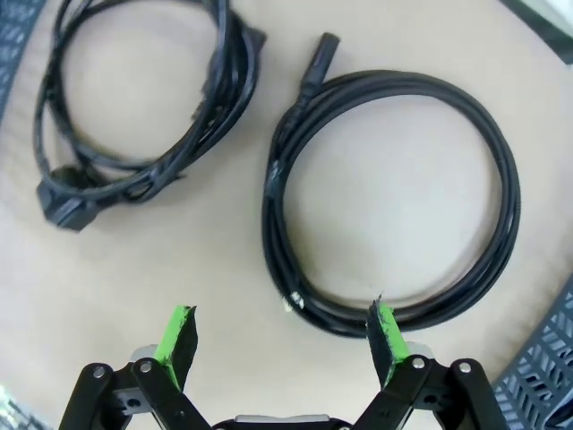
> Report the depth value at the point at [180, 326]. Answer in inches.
About 5 inches from the camera.
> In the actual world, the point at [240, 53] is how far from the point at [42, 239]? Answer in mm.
Around 208 millimetres.
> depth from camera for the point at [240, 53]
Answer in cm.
Maybe 15 centimetres.
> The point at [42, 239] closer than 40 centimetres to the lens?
yes
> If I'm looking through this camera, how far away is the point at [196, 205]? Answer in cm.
Its depth is about 19 centimetres.
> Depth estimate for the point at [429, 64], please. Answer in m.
I'd estimate 0.16 metres.
